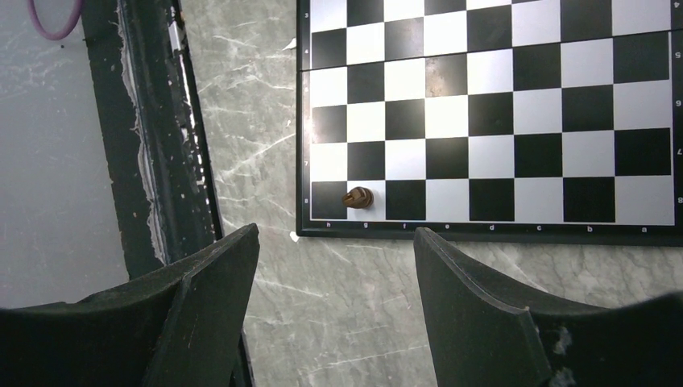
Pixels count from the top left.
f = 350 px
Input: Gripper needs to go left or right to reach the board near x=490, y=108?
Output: right
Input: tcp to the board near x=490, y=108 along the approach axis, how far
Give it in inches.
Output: 5.2 inches
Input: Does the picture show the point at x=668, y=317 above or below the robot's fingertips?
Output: below
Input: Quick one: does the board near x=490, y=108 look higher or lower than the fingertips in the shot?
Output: higher
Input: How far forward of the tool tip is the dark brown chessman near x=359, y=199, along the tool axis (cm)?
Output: 7.6 centimeters
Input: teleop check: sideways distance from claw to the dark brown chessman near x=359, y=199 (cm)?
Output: right 1.4 centimeters
